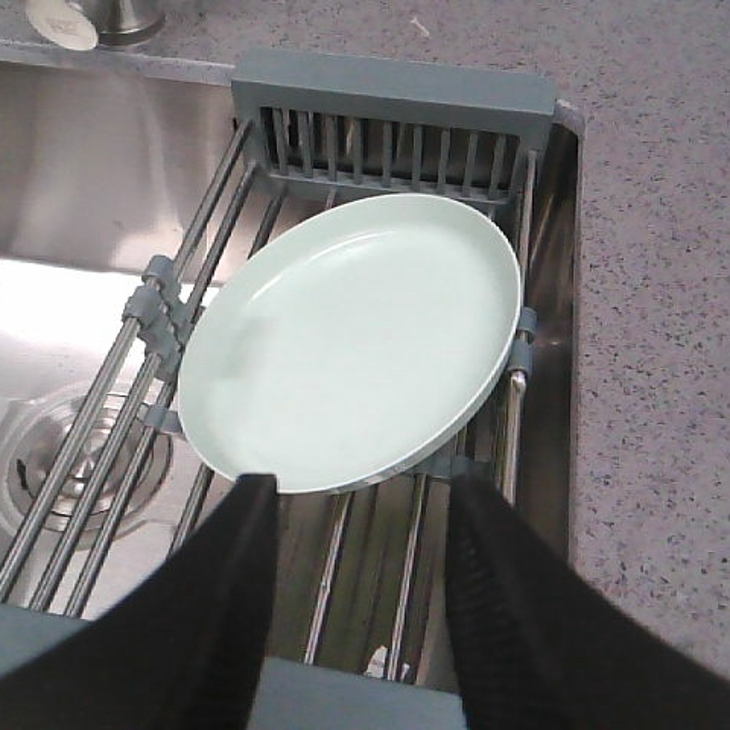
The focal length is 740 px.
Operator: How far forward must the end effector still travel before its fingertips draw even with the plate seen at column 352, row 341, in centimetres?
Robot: Close to 25.5 cm.
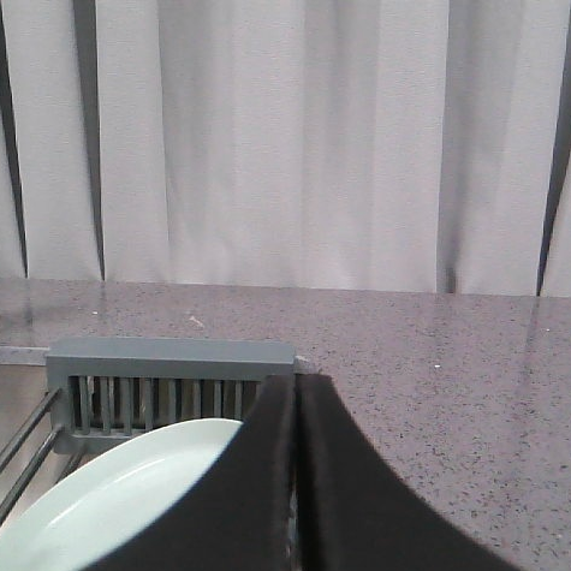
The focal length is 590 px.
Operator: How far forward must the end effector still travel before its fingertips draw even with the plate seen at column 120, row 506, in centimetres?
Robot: Close to 19.3 cm.
